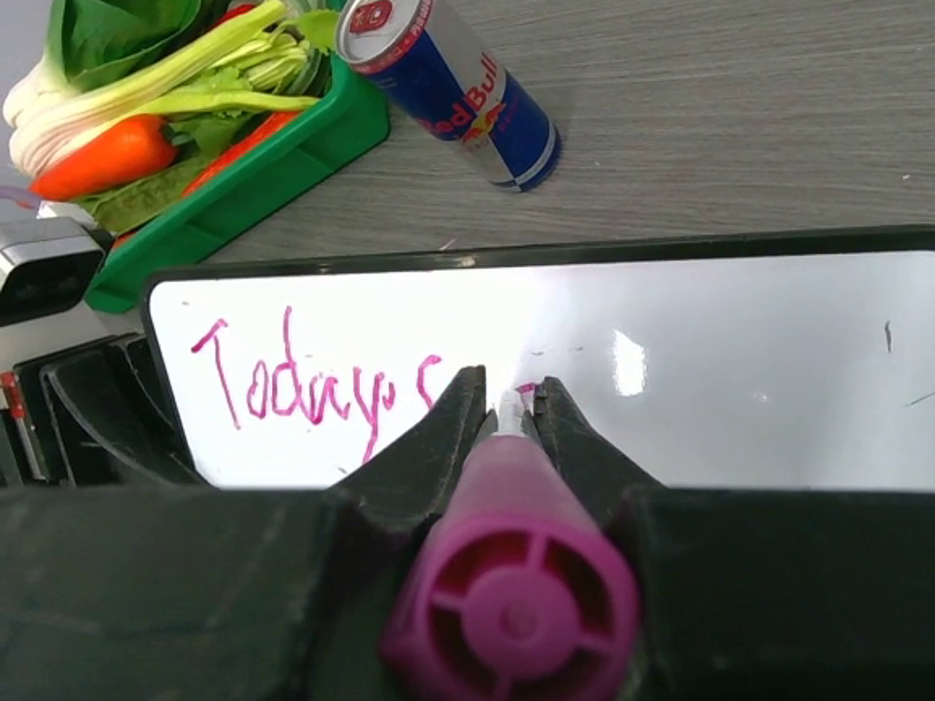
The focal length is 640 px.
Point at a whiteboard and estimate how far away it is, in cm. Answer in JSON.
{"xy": [765, 369], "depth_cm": 16.4}
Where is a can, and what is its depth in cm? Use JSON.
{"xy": [401, 36], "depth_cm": 26.6}
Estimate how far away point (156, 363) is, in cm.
26.9
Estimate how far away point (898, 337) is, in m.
0.150
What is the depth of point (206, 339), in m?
0.251
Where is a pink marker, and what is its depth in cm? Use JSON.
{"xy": [516, 607], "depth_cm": 4.8}
